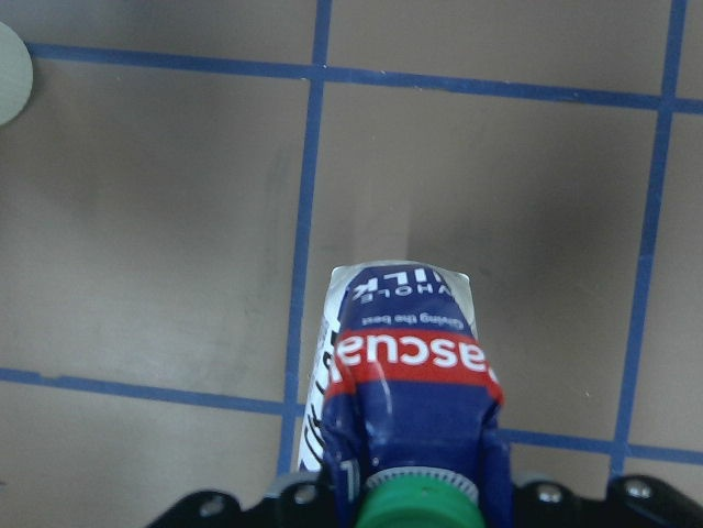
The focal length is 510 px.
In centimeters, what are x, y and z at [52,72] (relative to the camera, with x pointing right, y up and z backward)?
(-21.6, 13.7, -36.4)

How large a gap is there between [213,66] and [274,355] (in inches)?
8.22

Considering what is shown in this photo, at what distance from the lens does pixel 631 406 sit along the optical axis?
35.8cm

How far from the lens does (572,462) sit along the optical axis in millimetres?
364

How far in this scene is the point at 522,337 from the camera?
359mm

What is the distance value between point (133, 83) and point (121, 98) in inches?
0.55

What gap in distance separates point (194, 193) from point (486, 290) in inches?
8.57

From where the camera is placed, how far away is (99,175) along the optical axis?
0.368m

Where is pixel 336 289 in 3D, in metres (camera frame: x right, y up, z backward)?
(-0.006, -0.010, -0.193)

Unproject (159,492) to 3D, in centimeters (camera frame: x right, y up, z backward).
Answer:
(-14.6, -17.2, -38.5)

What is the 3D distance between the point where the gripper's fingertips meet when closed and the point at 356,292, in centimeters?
5.1

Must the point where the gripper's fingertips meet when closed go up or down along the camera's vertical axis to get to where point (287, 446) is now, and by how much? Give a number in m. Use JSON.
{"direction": "down", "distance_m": 0.076}

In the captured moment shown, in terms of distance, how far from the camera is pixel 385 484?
107mm

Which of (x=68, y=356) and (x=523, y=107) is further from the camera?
(x=68, y=356)

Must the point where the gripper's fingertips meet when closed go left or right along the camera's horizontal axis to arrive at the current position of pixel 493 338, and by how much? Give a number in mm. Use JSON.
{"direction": "right", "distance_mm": 87}

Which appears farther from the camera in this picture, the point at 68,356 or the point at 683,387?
the point at 68,356

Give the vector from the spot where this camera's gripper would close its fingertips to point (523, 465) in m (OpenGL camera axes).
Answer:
(0.110, -0.087, -0.206)

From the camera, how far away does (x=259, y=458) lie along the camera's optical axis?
378mm

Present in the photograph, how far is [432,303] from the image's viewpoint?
14.1 cm

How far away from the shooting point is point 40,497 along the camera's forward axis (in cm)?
39.1

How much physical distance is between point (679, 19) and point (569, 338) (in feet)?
0.738

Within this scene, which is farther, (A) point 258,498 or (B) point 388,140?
(A) point 258,498

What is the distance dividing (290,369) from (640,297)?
251 mm

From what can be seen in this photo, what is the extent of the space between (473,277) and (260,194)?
161 mm

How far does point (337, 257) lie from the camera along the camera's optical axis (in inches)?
14.27
